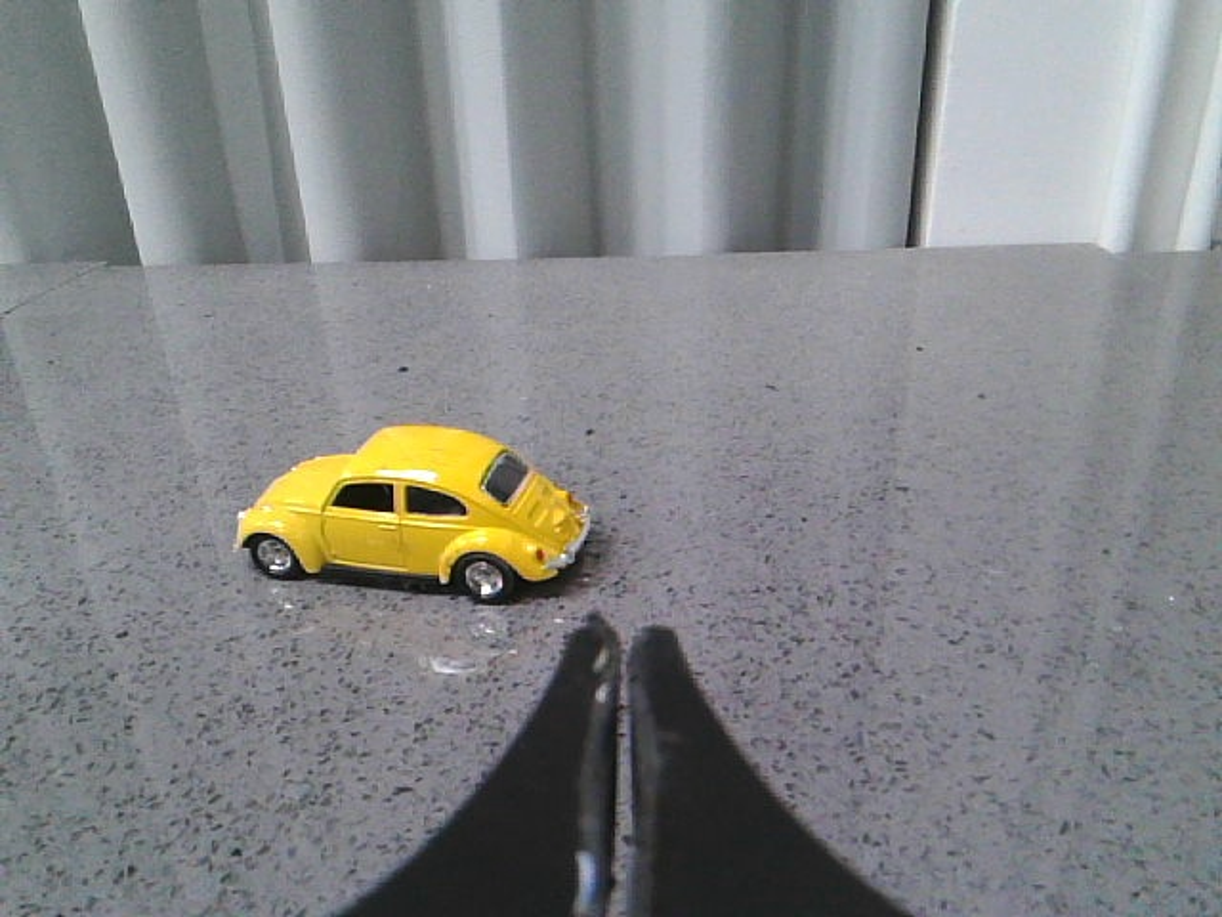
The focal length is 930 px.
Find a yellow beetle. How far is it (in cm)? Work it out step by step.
Pixel: (430, 501)
Edge pixels: (264, 491), (588, 528)
Size in pixels = √((588 - 264)² + (528 - 491)²) = 326 px
Real size ≈ 10.5 cm
Depth = focal length × real size / size in pixels = 930 × 10.5 / 326 = 30.0 cm
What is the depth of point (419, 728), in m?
0.236
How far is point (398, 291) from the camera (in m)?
0.597
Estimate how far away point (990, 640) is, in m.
0.259
